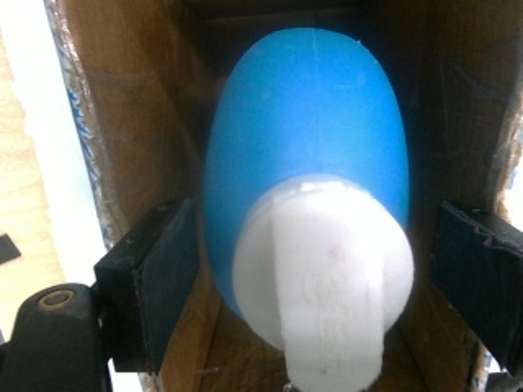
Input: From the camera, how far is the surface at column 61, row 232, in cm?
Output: Approximately 27.7 cm
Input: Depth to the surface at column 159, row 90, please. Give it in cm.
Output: Approximately 12.5 cm
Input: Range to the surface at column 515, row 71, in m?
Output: Approximately 0.077 m
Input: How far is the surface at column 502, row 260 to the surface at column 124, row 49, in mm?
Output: Approximately 106 mm
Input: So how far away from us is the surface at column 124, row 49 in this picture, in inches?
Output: Approximately 4.0 in
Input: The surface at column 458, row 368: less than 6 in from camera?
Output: Yes
